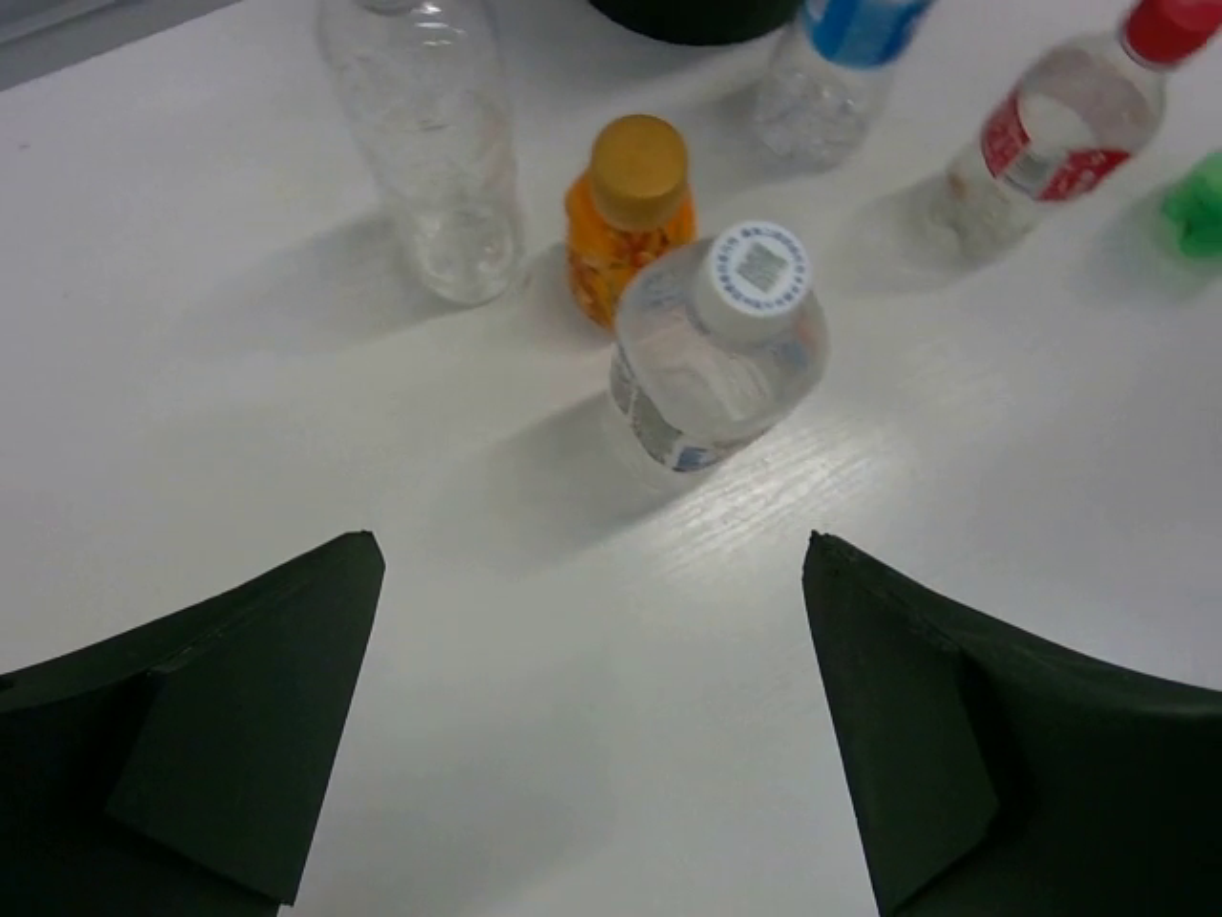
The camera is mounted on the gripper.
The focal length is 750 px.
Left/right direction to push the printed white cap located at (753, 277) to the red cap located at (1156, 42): right.
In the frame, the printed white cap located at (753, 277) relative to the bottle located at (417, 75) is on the right.
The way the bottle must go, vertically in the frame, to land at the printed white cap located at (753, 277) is down.
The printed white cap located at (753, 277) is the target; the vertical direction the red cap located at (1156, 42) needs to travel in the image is down.
